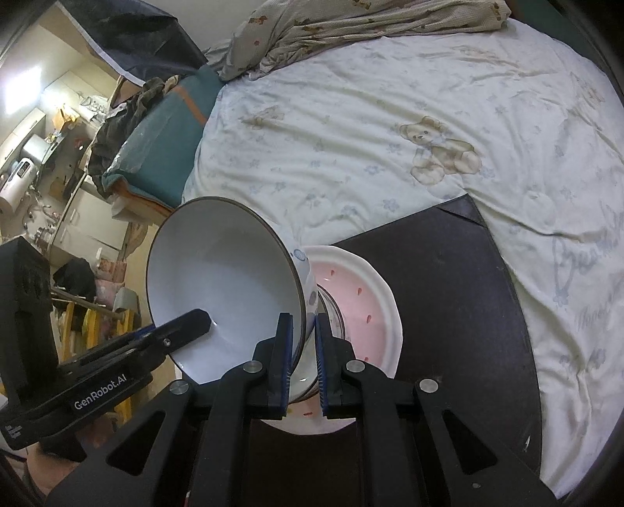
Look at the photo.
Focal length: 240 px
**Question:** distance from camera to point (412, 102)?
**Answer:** around 31.4 centimeters

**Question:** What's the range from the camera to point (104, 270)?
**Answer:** around 167.1 centimeters

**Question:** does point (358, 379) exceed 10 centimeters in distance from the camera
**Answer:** no

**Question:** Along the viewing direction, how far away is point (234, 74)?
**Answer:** around 86.6 centimeters

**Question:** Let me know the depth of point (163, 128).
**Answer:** around 51.5 centimeters

